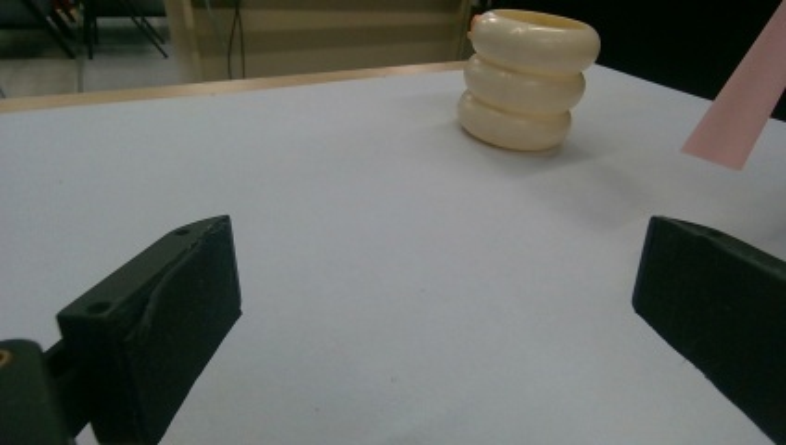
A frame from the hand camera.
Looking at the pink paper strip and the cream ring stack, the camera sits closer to the pink paper strip.
